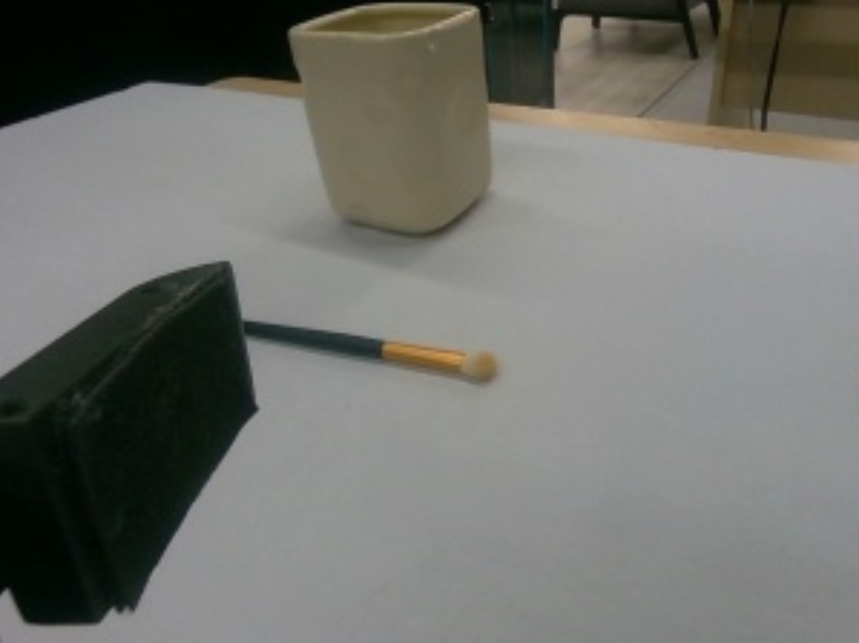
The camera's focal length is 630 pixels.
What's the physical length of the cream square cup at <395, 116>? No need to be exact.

Somewhere around 137 mm.

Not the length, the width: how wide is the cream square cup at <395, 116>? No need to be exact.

Just about 97 mm.

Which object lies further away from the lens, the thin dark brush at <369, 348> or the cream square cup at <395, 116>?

It would be the cream square cup.

